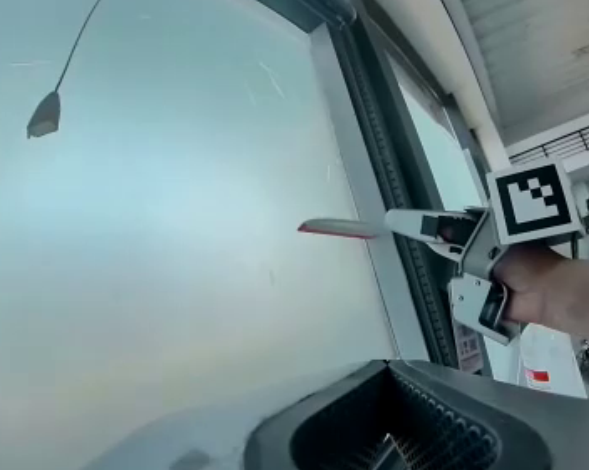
**What's the distance from my viewpoint to the squeegee near (377,228) (meters)? Tell me briefly.**
Its depth is about 0.394 metres.

**How much distance separates the camera from pixel (429,25) (meters)? Tell me briefly.**
About 1.111 metres from the camera.

**What's the distance from my viewpoint to pixel (380,181) (meters)? Tell me briefly.**
Close to 0.399 metres.

